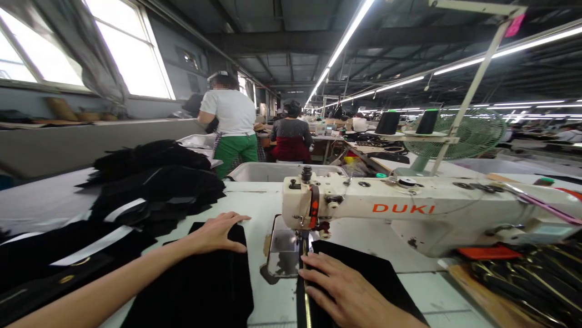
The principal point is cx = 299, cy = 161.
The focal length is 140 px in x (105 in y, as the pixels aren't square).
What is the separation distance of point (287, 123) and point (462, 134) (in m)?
1.230

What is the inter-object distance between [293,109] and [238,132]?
0.637 m

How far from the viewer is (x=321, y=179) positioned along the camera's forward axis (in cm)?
27.5

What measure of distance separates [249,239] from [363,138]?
1931 mm

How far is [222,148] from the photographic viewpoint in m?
1.163

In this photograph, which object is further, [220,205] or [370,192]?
[220,205]

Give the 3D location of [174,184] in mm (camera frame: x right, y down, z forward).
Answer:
(-399, 98, 453)

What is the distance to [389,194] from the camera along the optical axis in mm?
240

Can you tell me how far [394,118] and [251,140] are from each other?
1.071 m

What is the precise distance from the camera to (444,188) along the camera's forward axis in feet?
0.874

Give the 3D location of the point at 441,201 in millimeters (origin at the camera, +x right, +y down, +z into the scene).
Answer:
(242, 92, 244)

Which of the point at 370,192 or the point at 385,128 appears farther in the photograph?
the point at 385,128

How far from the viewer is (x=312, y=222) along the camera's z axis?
0.210m

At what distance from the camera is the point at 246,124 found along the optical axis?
114.4cm

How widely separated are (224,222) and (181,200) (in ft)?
0.571

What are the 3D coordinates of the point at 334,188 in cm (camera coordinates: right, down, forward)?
(5.9, 6.2, 24.3)

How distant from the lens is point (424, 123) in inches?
20.24

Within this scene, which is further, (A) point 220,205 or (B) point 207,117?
(B) point 207,117

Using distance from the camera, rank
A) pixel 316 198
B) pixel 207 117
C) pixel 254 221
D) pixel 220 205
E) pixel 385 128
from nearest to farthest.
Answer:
pixel 316 198, pixel 254 221, pixel 220 205, pixel 385 128, pixel 207 117

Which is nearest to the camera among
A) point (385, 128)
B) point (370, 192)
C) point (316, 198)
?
point (316, 198)

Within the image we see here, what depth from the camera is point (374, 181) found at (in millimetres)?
279

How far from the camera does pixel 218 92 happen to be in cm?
95.7

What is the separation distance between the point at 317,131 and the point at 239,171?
1.335 meters
